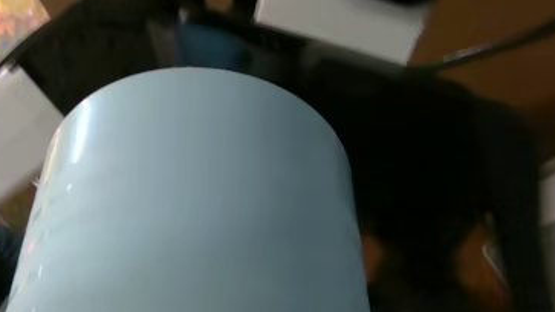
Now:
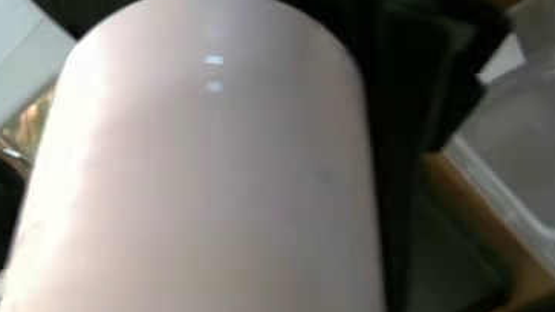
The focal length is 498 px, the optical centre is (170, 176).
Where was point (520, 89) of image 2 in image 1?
out of view
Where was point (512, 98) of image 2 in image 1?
out of view
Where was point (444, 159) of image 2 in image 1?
[503, 292]
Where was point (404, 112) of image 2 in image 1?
moved
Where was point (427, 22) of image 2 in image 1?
moved
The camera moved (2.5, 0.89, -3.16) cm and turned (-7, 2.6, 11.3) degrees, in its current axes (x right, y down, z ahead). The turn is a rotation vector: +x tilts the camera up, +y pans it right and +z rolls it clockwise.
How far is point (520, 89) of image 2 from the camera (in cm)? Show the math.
Same point in image 1: out of view, so can't triangulate
Estimated depth ~ 63.4 cm
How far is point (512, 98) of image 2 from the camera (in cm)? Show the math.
Same point in image 1: out of view, so can't triangulate
Estimated depth ~ 63.4 cm
